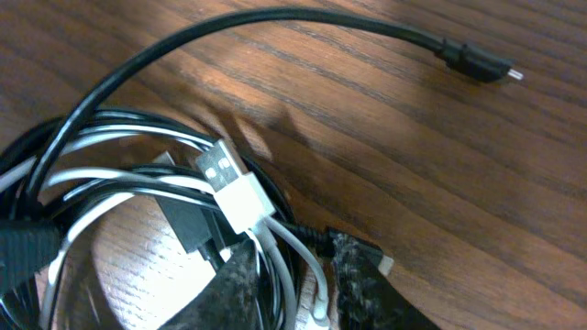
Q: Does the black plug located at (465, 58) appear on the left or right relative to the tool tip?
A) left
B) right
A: B
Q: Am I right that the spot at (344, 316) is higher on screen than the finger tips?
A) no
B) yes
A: A
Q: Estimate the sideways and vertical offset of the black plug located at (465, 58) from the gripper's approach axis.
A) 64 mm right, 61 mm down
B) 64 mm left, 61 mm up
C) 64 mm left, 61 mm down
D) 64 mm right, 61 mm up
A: D
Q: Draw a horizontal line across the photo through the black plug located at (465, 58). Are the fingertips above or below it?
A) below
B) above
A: A
